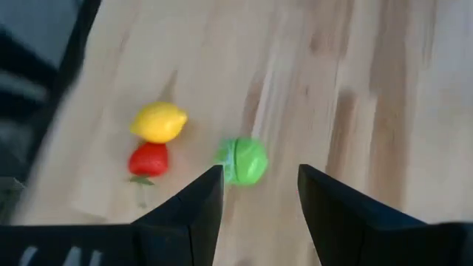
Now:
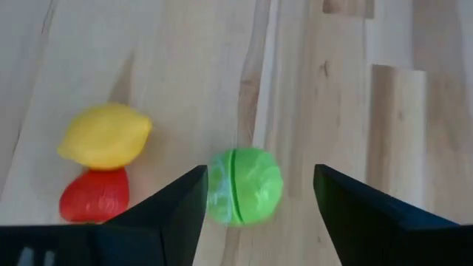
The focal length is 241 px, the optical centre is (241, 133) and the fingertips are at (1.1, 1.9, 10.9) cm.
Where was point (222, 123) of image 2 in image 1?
[232, 119]
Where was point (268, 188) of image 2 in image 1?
[257, 162]
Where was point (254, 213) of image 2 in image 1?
[247, 177]
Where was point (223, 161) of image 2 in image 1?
[230, 143]
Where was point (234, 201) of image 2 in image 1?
[234, 168]
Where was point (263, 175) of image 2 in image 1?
[254, 154]
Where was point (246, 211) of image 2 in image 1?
[241, 175]
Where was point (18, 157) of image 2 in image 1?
[100, 132]
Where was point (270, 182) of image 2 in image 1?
[258, 158]
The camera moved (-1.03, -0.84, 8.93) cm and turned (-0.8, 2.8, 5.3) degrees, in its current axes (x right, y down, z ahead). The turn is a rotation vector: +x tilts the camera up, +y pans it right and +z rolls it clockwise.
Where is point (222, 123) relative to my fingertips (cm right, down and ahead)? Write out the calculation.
Match in image 1: (232, 119)
Lens distortion: small
Corrected for the turn = (232, 119) rotated by (0.8, -2.8, -5.3) degrees = (219, 117)
Parallax in y = 117 - 123 = -6 px, too small to triangulate
Depth by eye ≈ 18.4 cm
Right of the camera = (x - centre x) · depth / focal length = (222 - 241) · 18.4 / 241 = -1.5 cm
Down from the camera = (y - centre y) · depth / focal length = (123 - 133) · 18.4 / 241 = -0.8 cm
Offset = (right, down, depth) - fingertips = (-1.5, -0.8, 18.4) - (1.1, 1.9, 10.9) = (-2.6, -2.7, 7.5) cm
Would closing now pinch that exact spot? no
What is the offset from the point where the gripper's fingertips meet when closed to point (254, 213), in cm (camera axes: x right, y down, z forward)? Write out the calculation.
Match in image 1: (247, 177)
Lens distortion: small
Corrected for the turn = (247, 177) rotated by (0.8, -2.8, -5.3) degrees = (239, 173)
Parallax in y = 173 - 213 = -40 px
Pixels from centre = 173 - 133 = 40 px
Depth = (focal length · move down - pixels from centre · move ahead) / parallax = (241 · (-0.84) - 40 · 8.93) / (-40) = (-202.44 - 357.2) / (-40) = -559.64 / (-40) = 14.0 cm
Right of the camera = (x - centre x) · depth / focal length = (254 - 241) · 14.0 / 241 = 0.8 cm
Down from the camera = (y - centre y) · depth / focal length = (213 - 133) · 14.0 / 241 = 4.6 cm
Offset = (right, down, depth) - fingertips = (0.8, 4.6, 14.0) - (1.1, 1.9, 10.9) = (-0.3, 2.7, 3.1) cm
Would closing now pinch that exact spot? no
